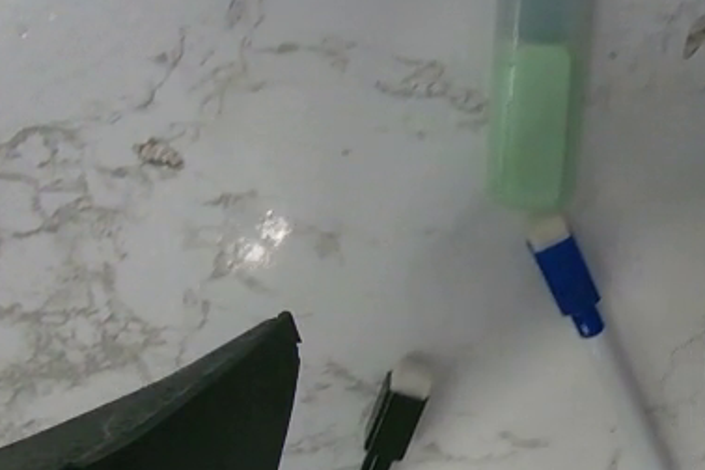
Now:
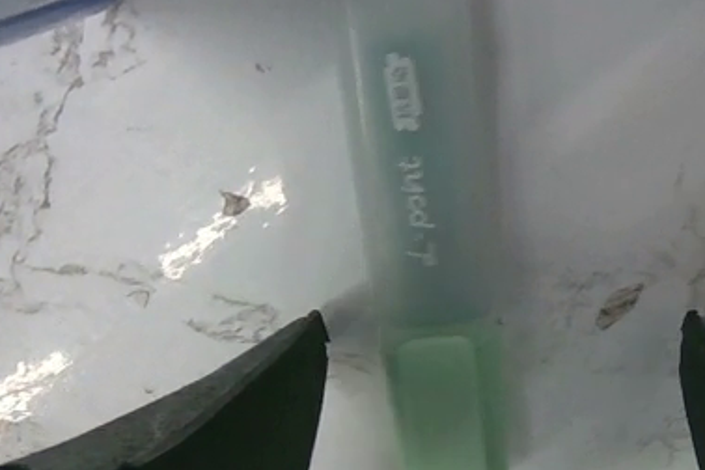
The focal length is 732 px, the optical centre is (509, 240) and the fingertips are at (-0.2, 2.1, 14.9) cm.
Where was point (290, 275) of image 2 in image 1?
[450, 32]
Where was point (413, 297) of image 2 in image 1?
[533, 14]
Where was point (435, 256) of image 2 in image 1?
out of view
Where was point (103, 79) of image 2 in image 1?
out of view
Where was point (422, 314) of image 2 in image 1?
[537, 30]
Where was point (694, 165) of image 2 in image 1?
out of view
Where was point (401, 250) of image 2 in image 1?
out of view
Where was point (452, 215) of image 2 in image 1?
out of view
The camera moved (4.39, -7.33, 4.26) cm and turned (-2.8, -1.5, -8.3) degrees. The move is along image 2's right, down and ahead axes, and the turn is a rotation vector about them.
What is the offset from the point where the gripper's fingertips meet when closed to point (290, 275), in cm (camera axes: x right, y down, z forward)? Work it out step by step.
Same point in image 1: (450, 32)
Lens distortion: small
With the camera's turn undone = (450, 32) rotated by (2.8, 1.5, 8.3) degrees = (502, -12)
Shift in y = -12 - 275 = -287 px
Pixels from centre = -12 - 240 = -252 px
Depth = (focal length * move down - pixels from centre * move ahead) / shift = (732 * (-7.33) - (-252) * 4.26) / (-287) = (-5365.56 - (-1073.52)) / (-287) = -4292.04 / (-287) = 15.0 cm
Right of the camera = (x - centre x) * depth / focal length = (290 - 509) * 15.0 / 732 = -4.5 cm
Down from the camera = (y - centre y) * depth / focal length = (275 - 240) * 15.0 / 732 = 0.7 cm
From the fingertips = (right, down, depth) - fingertips = (-4.5, 0.7, 15.0) - (-0.2, 2.1, 14.9) = (-4.3, -1.4, 0.1) cm
Between the fingers? maybe
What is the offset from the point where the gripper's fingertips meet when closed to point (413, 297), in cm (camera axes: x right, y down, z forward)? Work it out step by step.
Same point in image 1: (533, 14)
Lens distortion: small
With the camera's turn undone = (533, 14) rotated by (2.8, 1.5, 8.3) degrees = (588, -19)
Shift in y = -19 - 297 = -316 px
Pixels from centre = -19 - 240 = -259 px
Depth = (focal length * move down - pixels from centre * move ahead) / shift = (732 * (-7.33) - (-259) * 4.26) / (-316) = (-5365.56 - (-1103.34)) / (-316) = -4262.22 / (-316) = 13.5 cm
Right of the camera = (x - centre x) * depth / focal length = (413 - 509) * 13.5 / 732 = -1.8 cm
Down from the camera = (y - centre y) * depth / focal length = (297 - 240) * 13.5 / 732 = 1.1 cm
From the fingertips = (right, down, depth) - fingertips = (-1.8, 1.1, 13.5) - (-0.2, 2.1, 14.9) = (-1.6, -1.0, -1.4) cm
Between the fingers? maybe
